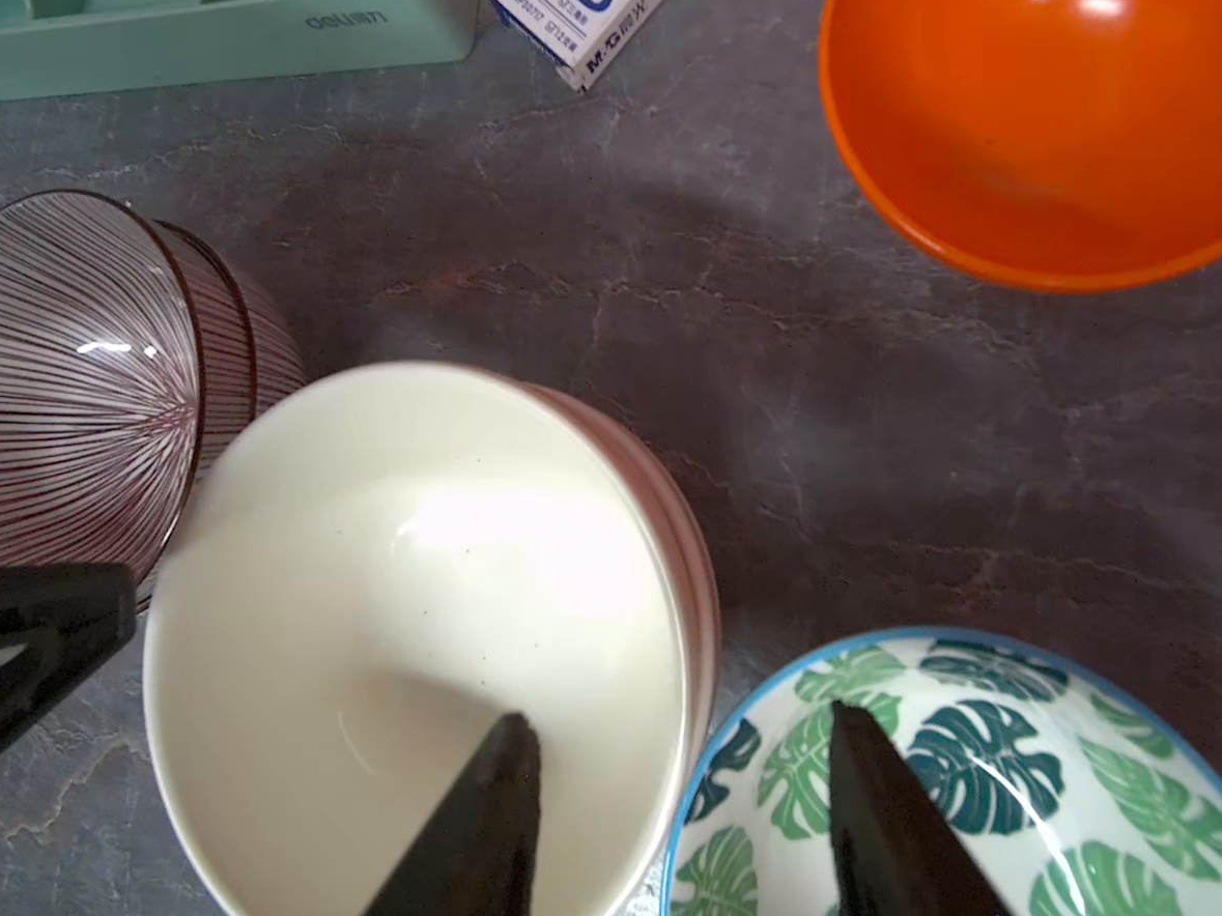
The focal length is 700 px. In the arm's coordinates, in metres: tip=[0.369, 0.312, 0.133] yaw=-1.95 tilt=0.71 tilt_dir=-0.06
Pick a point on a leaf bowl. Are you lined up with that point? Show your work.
Leaf bowl: at (1090, 824)
Spot straight below the gripper: (779, 626)
Offset right in the image ≈ 0.075 m
Offset up in the image ≈ -0.037 m
Image right, in the arm's axes = (cos(yaw), sin(yaw)) = (cos(-1.95), sin(-1.95)) = (-0.370, -0.929)
Image up, in the arm's axes = (-sin(yaw), cos(yaw)) = (0.929, -0.370)
Move = offset right * image right + offset up * image up = 0.075 * (-0.370, -0.929) + (-0.037) * (0.929, -0.370) = (-0.062, -0.056) m
New position = tip + move = (0.369, 0.312) + (-0.062, -0.056) = (0.307, 0.256) m
Length of the move = sqrt((-0.062)^2 + (-0.056)^2) = 0.084 m
Lined up (within 0.02 m)? 0.084 >= 0.02, so no
